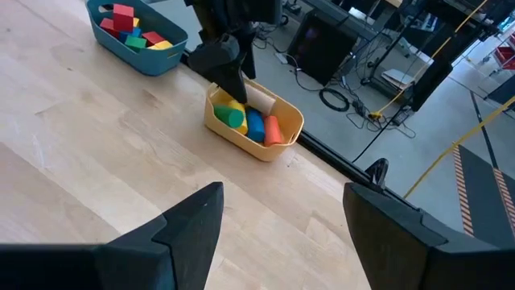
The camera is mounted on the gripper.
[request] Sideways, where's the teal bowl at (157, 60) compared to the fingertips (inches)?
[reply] For the teal bowl at (157, 60): 6.9 in to the left.
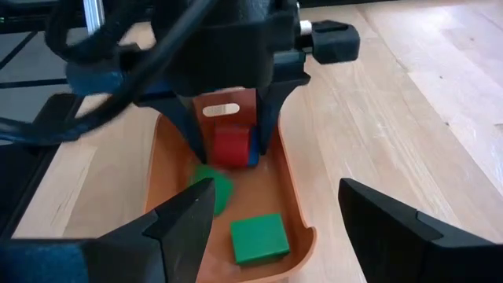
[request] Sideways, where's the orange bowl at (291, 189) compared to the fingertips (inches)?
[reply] For the orange bowl at (291, 189): 0.7 in to the right.
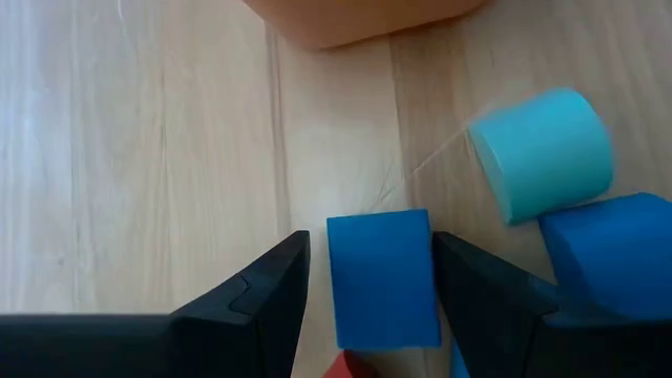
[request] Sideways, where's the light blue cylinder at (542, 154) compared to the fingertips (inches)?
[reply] For the light blue cylinder at (542, 154): 1.9 in to the right.
